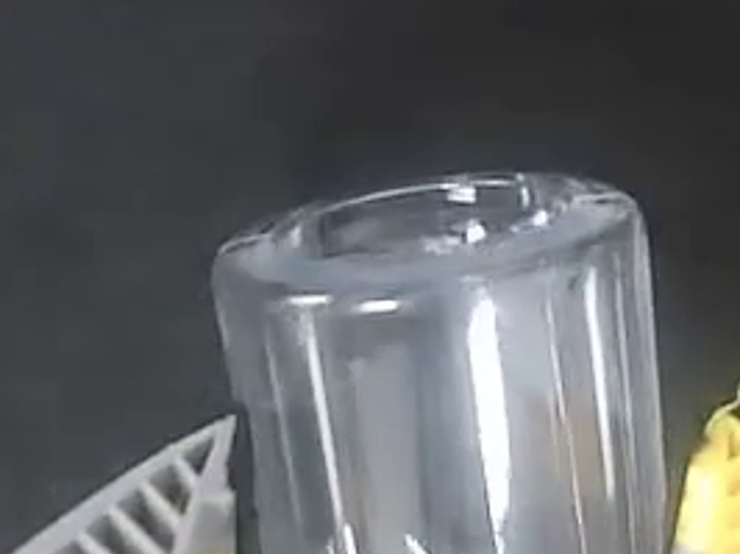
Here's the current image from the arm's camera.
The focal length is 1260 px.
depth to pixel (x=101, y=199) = 14.6 centimetres
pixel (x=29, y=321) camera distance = 15.1 centimetres
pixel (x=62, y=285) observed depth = 14.9 centimetres
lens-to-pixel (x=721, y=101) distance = 14.0 centimetres
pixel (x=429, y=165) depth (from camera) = 14.3 centimetres
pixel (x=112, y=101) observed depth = 14.2 centimetres
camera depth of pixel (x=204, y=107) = 14.2 centimetres
